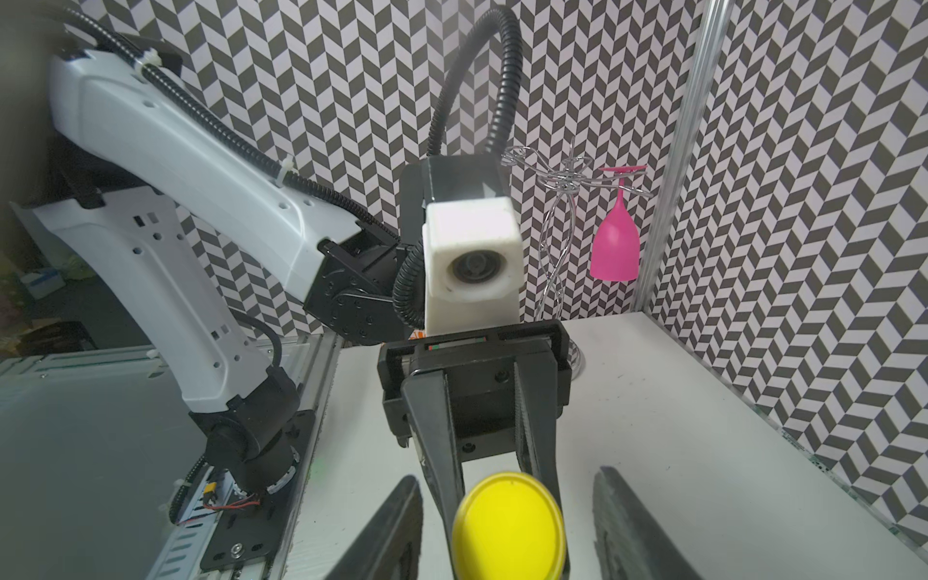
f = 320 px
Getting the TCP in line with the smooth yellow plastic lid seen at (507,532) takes 1 mm right and 8 mm down.
